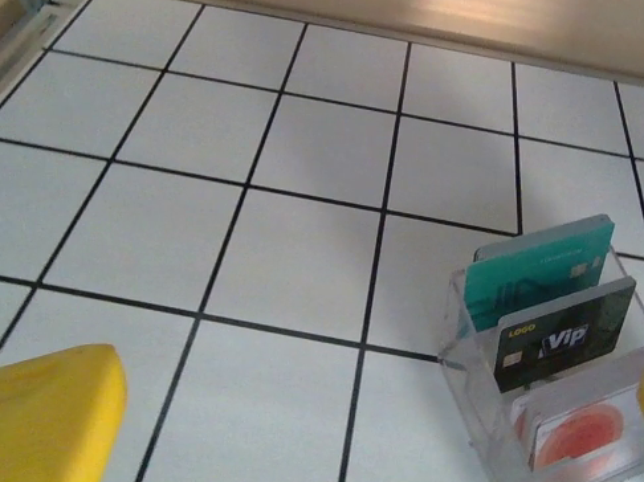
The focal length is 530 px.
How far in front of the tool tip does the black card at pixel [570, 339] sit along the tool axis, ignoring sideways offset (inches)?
Roughly 5.8 inches.

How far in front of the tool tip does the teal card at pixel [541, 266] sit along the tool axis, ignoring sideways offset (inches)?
Roughly 6.5 inches.

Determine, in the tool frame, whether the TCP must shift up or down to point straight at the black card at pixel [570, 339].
Down.

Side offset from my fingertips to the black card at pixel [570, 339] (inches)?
Right by 4.1 inches.

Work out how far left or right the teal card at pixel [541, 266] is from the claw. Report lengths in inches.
Right by 3.5 inches.

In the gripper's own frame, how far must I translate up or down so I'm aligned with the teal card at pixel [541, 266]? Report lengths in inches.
Down by 3.8 inches.

